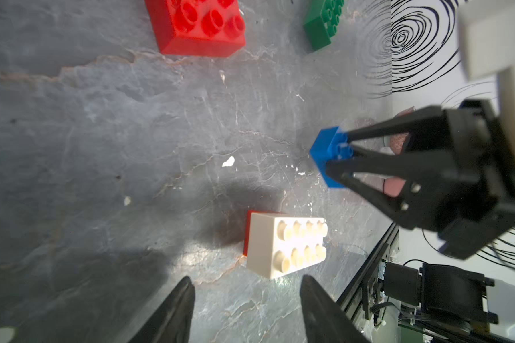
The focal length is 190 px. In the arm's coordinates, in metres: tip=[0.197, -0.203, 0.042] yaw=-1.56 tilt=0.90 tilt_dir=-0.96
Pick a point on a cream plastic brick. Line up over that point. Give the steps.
Cream plastic brick: at (285, 239)
Going straight down, the gripper lands at: (206, 260)
Offset right in the picture ≈ 0.026 m
Offset up in the picture ≈ 0.015 m
Picture right, in the arm's axes = (cos(yaw), sin(yaw)) = (cos(-1.56), sin(-1.56)) = (0.011, -1.000)
Picture up, in the arm's axes = (-sin(yaw), cos(yaw)) = (1.000, 0.011)
Move = offset right * picture right + offset up * picture up = 0.026 * (0.011, -1.000) + 0.015 * (1.000, 0.011) = (0.015, -0.026) m
Target = tip + move = (0.197, -0.203) + (0.015, -0.026) = (0.212, -0.229) m
Distance to move = sqrt(0.015^2 + (-0.026)^2) = 0.030 m
Lined up already (within 0.02 m)? 0.030 >= 0.02, so no
